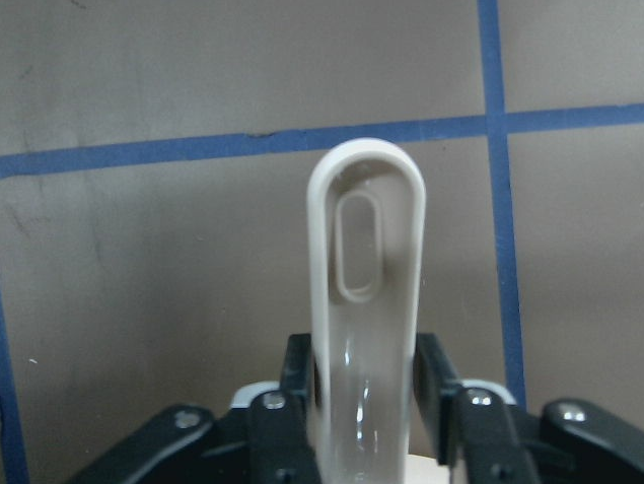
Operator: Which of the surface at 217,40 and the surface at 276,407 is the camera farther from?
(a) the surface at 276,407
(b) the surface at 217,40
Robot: (b) the surface at 217,40
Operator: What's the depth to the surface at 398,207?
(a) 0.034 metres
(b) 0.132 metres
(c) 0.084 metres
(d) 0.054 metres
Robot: (b) 0.132 metres
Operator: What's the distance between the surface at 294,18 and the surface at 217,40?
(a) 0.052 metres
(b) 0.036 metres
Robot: (b) 0.036 metres
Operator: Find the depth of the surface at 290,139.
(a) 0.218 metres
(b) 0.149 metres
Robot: (a) 0.218 metres
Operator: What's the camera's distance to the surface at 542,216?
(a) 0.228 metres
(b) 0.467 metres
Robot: (a) 0.228 metres
